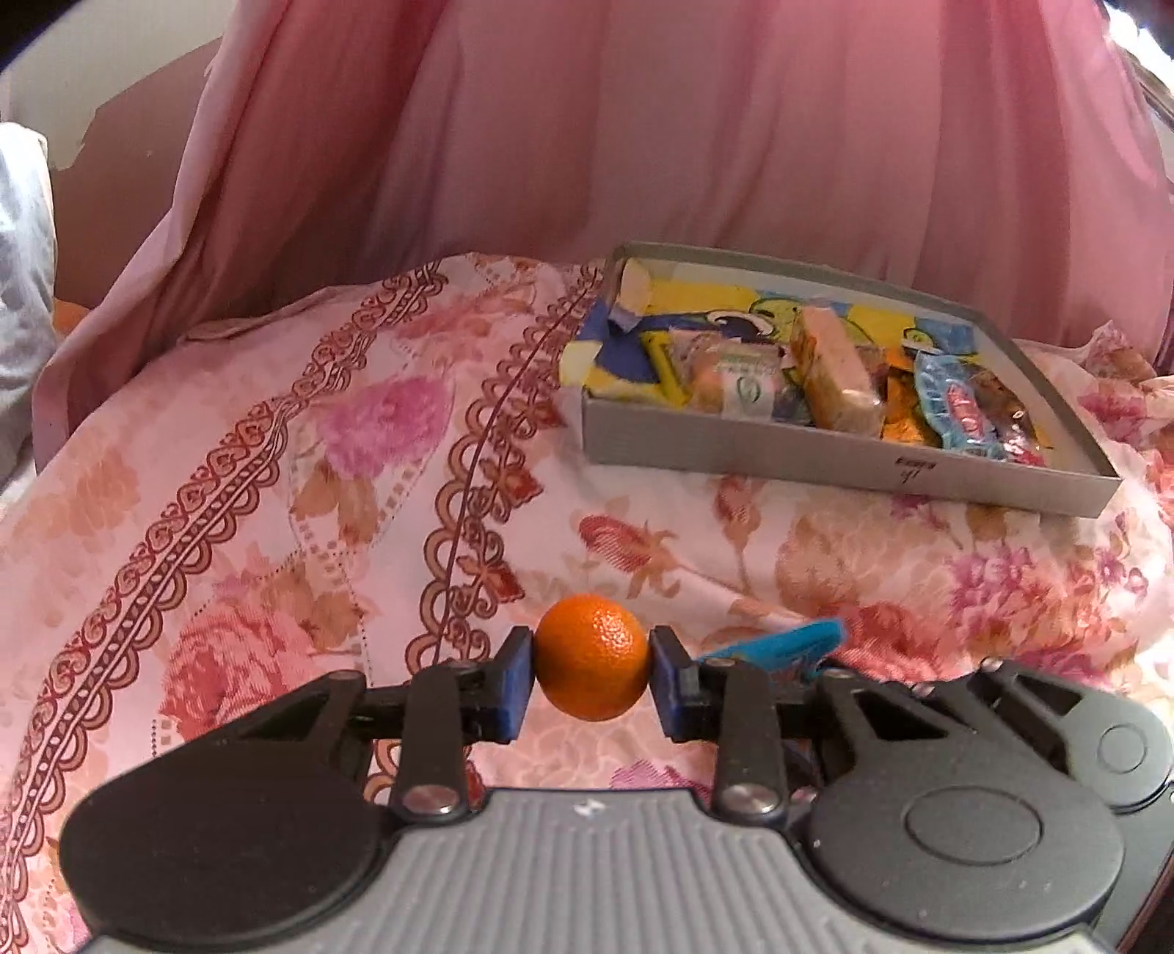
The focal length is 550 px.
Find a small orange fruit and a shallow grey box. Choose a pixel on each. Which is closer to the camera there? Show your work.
Small orange fruit: at (588, 643), depth ≈ 12.6 cm
Shallow grey box: at (637, 435), depth ≈ 25.3 cm
Compare the depths: 12.6 < 25.3
Closer to the camera: small orange fruit
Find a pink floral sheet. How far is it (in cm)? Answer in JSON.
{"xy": [360, 481], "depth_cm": 25.9}
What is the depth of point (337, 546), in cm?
25.1
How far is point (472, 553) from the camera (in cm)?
24.6
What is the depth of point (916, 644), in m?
0.24
